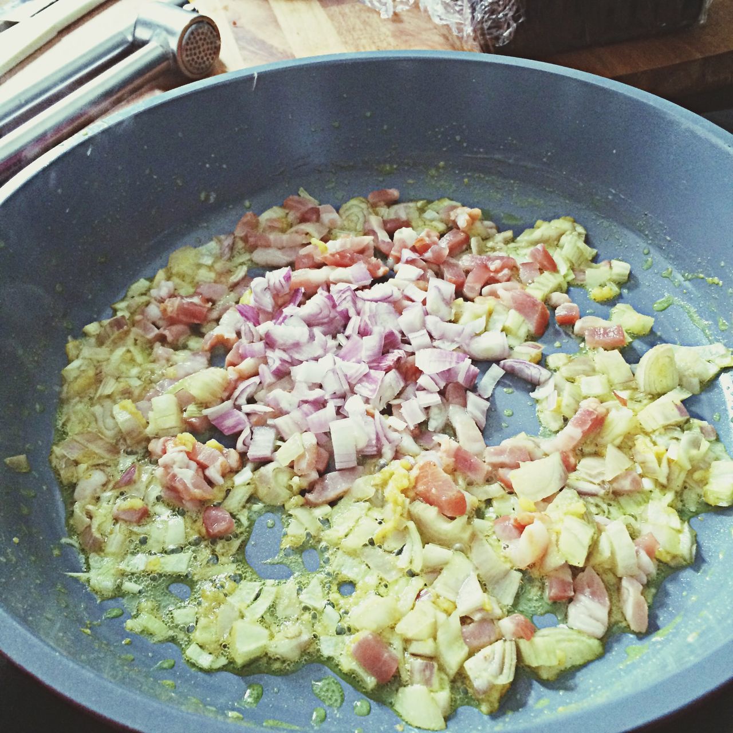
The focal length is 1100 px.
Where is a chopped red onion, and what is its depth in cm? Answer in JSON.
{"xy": [343, 444], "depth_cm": 38.3}
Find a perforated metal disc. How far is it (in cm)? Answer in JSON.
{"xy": [199, 47], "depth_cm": 48.6}
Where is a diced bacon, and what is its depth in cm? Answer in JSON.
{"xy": [589, 605], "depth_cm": 34.8}
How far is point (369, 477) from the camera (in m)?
0.38
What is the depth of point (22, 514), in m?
0.38
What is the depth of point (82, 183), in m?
0.43
